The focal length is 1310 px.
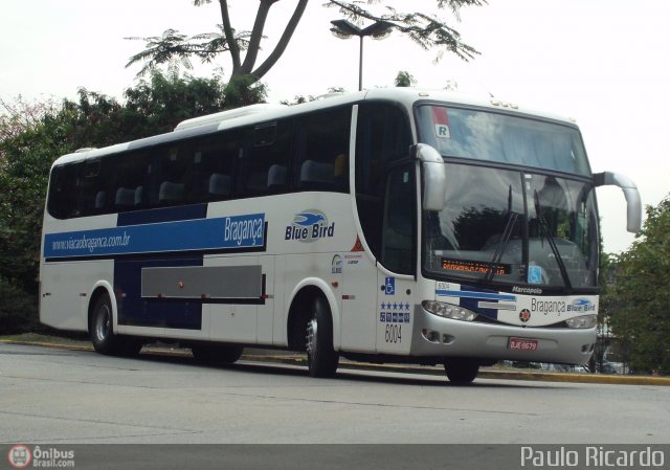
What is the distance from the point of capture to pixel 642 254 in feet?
200

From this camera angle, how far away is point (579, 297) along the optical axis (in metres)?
16.5

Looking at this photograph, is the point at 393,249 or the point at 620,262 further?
the point at 620,262

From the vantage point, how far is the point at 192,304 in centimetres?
2084

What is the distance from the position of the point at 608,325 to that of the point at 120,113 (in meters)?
36.4

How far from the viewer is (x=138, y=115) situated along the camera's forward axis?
34219 millimetres

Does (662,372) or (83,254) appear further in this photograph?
(662,372)

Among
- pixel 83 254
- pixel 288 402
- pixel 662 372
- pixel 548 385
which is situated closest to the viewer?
pixel 288 402

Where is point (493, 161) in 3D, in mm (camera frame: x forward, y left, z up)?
(16188, -1960, 906)

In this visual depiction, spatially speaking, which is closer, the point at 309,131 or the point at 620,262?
the point at 309,131

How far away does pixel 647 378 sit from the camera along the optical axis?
20266 mm

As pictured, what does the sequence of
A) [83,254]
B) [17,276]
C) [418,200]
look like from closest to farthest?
1. [418,200]
2. [83,254]
3. [17,276]

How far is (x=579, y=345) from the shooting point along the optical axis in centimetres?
1653

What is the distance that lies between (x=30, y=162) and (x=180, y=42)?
428 inches

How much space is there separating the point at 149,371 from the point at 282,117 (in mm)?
4082

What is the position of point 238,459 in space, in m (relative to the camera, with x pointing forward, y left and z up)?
(8.38, 0.62, -1.43)

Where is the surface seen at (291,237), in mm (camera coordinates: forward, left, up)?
(18281, 606, -29)

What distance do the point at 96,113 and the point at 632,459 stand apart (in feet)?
96.4

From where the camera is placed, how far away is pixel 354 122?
669 inches

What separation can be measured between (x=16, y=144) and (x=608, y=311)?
3357 cm

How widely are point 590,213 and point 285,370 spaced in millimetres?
6386

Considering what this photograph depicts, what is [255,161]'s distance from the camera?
63.4 feet

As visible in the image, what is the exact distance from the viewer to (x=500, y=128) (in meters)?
16.6
